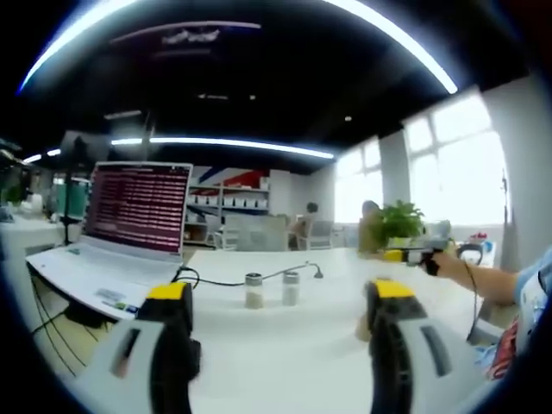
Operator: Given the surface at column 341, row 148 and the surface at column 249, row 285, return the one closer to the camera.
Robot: the surface at column 249, row 285
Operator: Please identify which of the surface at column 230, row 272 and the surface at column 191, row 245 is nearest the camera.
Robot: the surface at column 230, row 272
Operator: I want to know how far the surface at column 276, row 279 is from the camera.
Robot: 65 cm
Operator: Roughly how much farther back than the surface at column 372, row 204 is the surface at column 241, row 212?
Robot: 341 cm
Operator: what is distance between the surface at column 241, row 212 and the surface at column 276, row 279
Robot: 459 cm
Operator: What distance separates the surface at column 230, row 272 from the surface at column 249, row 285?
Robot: 32 cm
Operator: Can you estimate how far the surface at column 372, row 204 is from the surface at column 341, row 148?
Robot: 290 cm
